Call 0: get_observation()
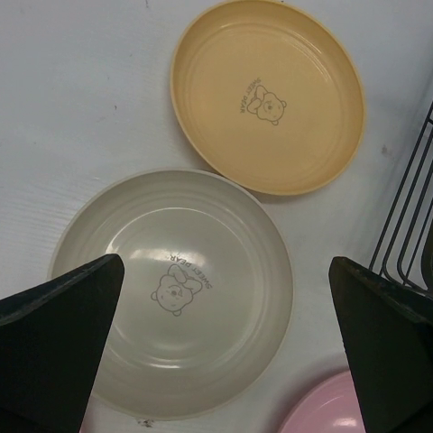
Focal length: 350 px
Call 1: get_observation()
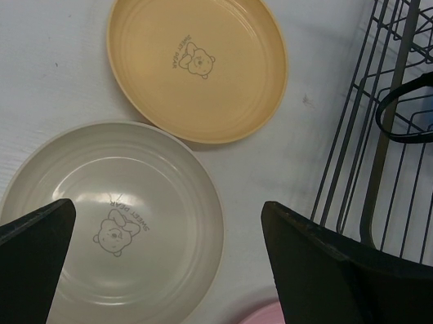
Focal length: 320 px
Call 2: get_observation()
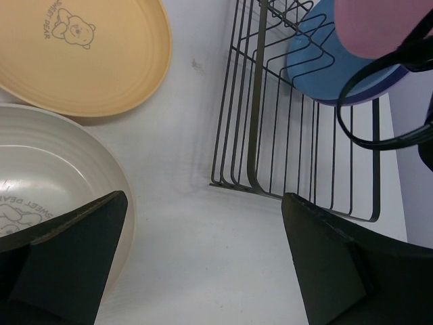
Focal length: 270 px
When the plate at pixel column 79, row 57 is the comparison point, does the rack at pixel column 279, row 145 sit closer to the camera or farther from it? farther
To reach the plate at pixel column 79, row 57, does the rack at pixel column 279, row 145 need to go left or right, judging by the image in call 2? left
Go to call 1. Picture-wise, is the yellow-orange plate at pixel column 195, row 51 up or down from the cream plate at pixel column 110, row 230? up
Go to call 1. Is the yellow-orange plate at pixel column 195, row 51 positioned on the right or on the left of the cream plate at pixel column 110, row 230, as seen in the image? right
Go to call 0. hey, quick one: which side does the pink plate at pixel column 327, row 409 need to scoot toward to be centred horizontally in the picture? left
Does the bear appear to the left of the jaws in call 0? no
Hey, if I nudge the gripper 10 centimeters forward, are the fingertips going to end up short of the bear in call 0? yes
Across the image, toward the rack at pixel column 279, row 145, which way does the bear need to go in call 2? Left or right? right
